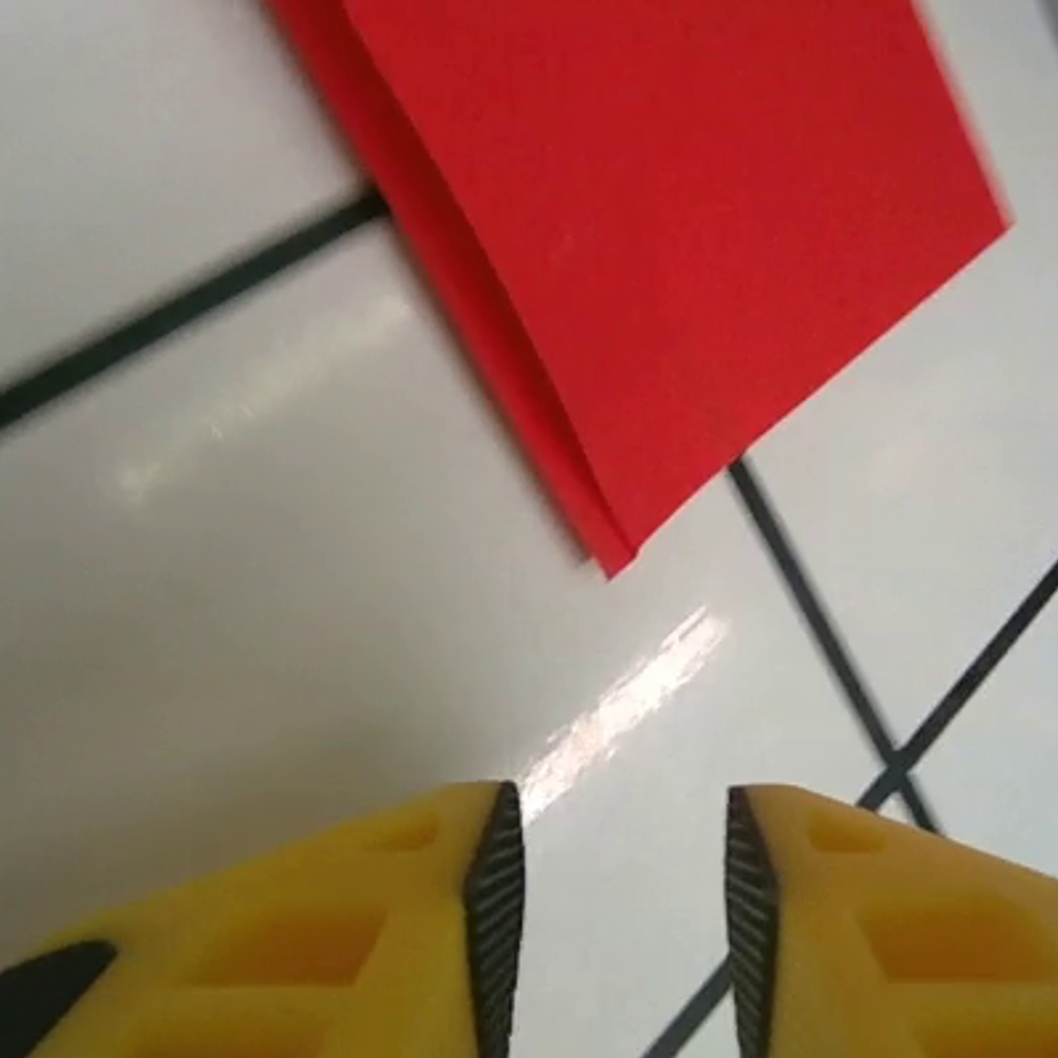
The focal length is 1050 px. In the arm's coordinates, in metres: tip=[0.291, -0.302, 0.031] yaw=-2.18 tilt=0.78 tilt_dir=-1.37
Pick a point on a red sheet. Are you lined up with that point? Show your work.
Red sheet: at (616, 102)
Going straight down, the gripper lands at: (501, 777)
Offset right in the picture ≈ 0.014 m
Offset up in the picture ≈ 0.078 m
Picture right, in the arm's axes = (cos(yaw), sin(yaw)) = (cos(-2.18), sin(-2.18)) = (-0.572, -0.820)
Picture up, in the arm's axes = (-sin(yaw), cos(yaw)) = (0.820, -0.572)
Move = offset right × picture right + offset up × picture up = 0.014 × (-0.572, -0.820) + 0.078 × (0.820, -0.572) = (0.056, -0.056) m
Target = tip + move = (0.291, -0.302) + (0.056, -0.056) = (0.347, -0.358) m
Distance to move = √(0.056² + (-0.056)²) = 0.079 m
Lined up (within 0.02 m)? 0.079 ≥ 0.02, so no
